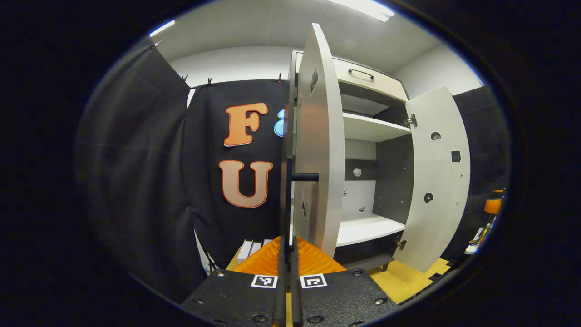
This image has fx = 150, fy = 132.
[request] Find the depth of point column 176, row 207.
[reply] 691mm
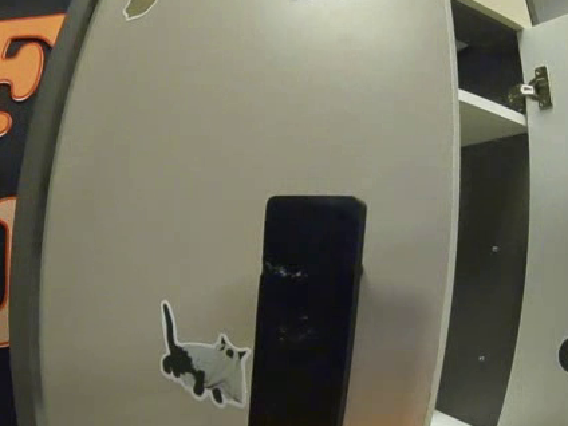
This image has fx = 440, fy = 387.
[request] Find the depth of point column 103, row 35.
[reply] 208mm
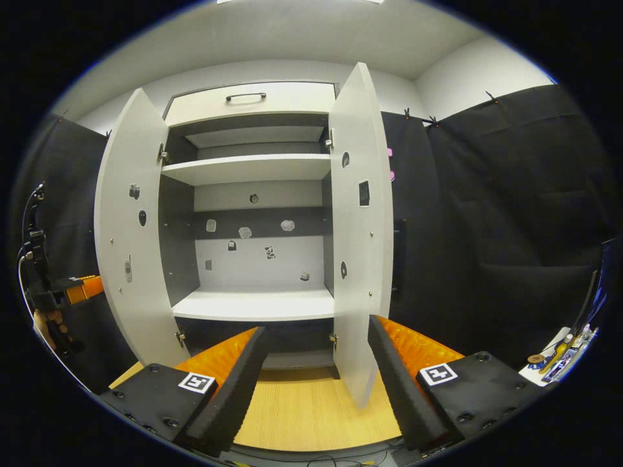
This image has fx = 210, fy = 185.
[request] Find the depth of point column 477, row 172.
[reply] 488mm
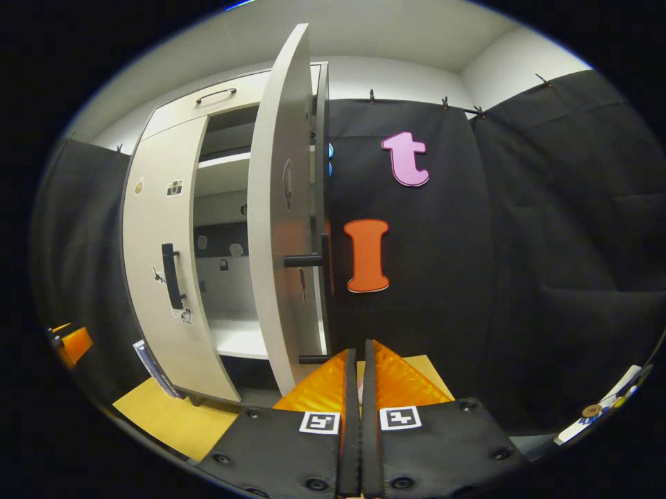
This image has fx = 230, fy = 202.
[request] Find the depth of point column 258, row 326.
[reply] 379mm
